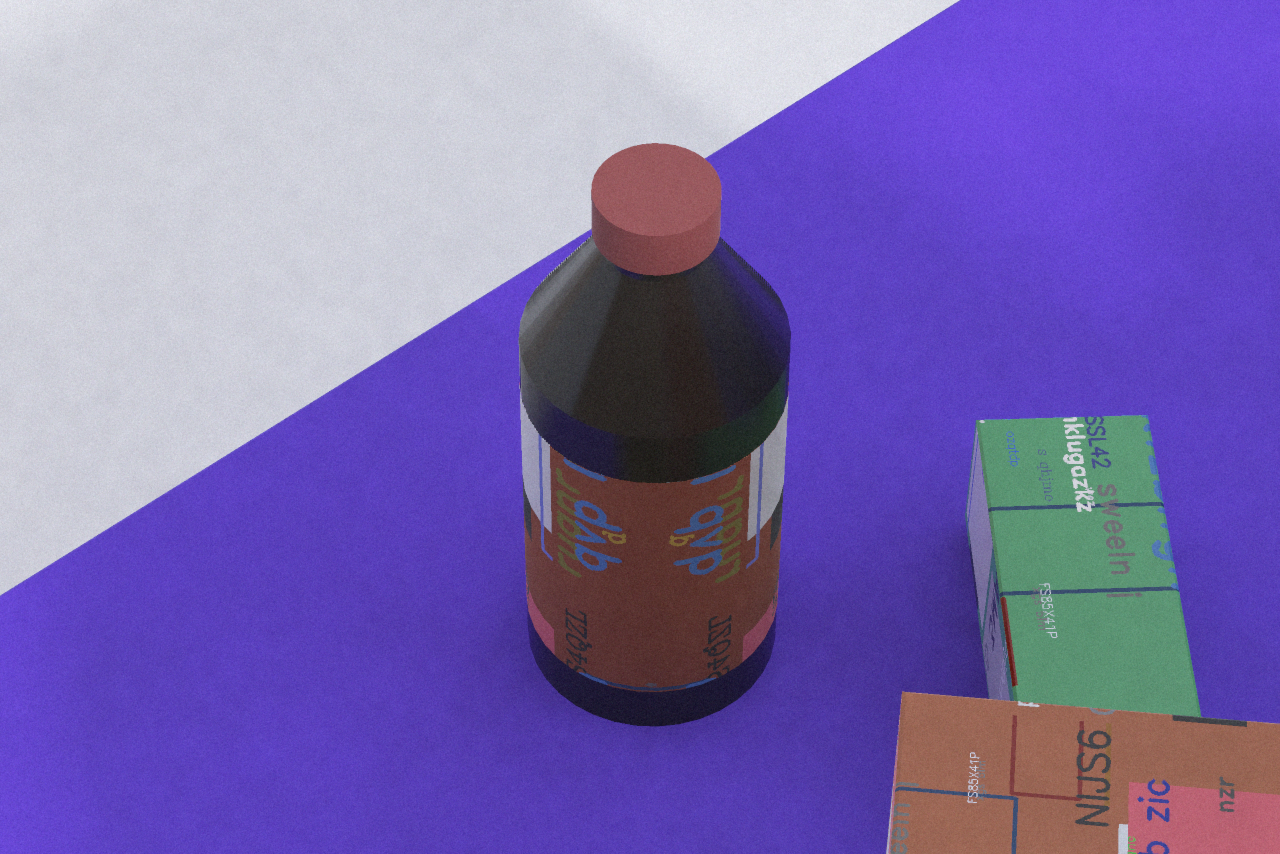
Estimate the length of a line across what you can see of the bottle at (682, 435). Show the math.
Physical size: about 6.4 cm
Endpoints: (521, 435), (785, 435)
Apparent size = 785 - 521 = 264 px
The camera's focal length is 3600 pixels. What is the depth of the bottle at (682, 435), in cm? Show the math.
Distance from the camera = focal length * physical size / apparent size = 3600 * 6.4 / 264 = 87.3 cm
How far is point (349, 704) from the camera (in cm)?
93.5
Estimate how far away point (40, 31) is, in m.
2.14
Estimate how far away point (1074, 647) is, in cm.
89.4
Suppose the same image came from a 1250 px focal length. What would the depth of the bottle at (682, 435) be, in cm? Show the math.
Distance from the camera = focal length * physical size / apparent size = 1250 * 6.4 / 264 = 30.3 cm
